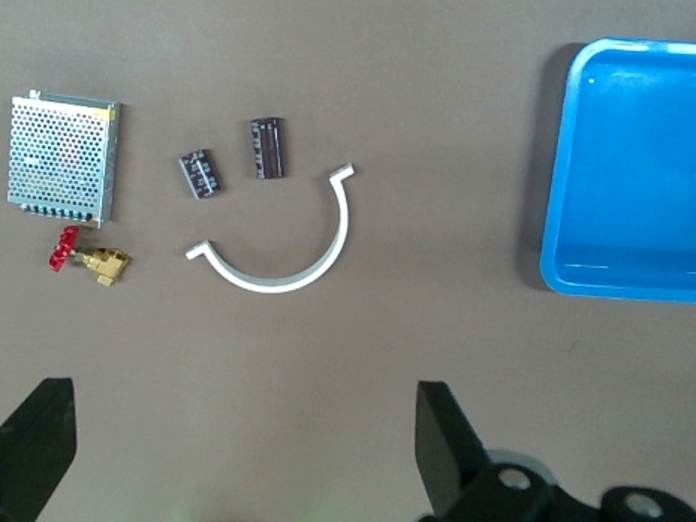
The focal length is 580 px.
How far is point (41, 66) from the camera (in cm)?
60.7
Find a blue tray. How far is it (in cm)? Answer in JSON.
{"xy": [651, 216], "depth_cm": 62.0}
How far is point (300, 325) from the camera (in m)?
0.654
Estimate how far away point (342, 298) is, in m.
0.647
